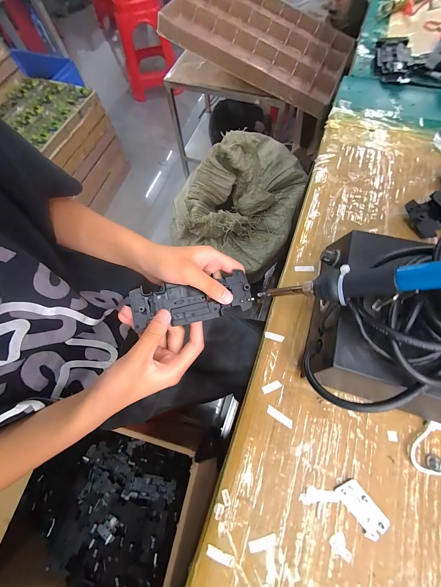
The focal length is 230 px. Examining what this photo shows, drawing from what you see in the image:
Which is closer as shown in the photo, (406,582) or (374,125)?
(406,582)

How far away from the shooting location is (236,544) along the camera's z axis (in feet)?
0.539

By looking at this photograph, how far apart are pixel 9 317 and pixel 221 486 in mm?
236

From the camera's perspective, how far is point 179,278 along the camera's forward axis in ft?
0.768

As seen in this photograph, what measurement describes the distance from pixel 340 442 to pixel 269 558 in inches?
3.71

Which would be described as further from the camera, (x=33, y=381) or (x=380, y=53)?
(x=380, y=53)

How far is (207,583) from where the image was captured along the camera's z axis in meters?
0.160

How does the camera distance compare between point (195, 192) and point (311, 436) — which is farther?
point (195, 192)

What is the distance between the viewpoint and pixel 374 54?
37.9cm

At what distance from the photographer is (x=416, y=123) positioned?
1.055ft

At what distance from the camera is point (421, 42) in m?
0.402

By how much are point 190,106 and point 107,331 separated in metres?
2.123

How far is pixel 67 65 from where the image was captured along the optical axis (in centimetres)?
149.4

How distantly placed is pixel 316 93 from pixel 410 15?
468 mm

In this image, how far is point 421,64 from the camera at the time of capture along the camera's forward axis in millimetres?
345

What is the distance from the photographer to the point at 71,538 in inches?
23.01

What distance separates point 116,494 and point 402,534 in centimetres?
66.1

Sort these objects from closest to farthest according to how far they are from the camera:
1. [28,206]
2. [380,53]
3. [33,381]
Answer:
[28,206] < [33,381] < [380,53]

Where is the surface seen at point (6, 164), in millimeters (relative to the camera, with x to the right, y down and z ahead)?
(-172, -103, 181)

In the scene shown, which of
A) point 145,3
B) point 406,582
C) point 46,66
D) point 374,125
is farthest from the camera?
point 46,66

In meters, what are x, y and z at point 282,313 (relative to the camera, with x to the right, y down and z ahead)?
(0.063, 0.020, 0.228)

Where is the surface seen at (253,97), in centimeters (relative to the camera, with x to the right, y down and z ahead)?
(12.5, -74.9, 86.1)

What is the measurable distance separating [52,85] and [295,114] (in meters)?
1.385
